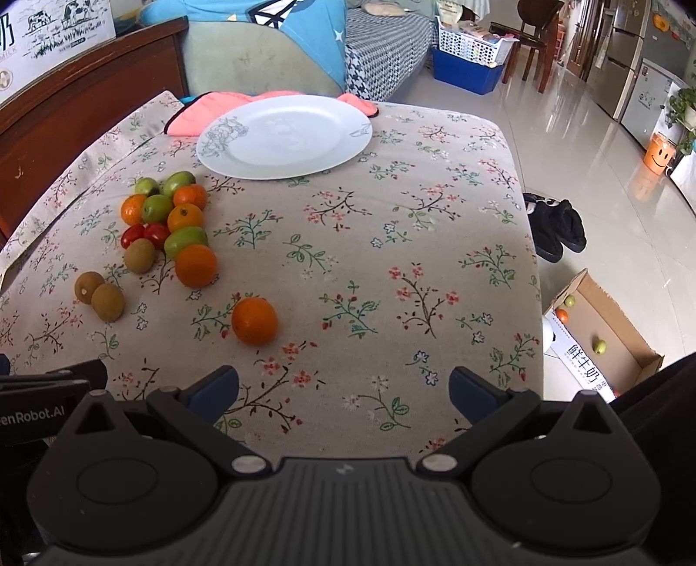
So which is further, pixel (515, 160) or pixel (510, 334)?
Pixel (515, 160)
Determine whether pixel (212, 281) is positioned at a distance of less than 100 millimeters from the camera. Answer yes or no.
No
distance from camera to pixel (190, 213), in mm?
240 millimeters
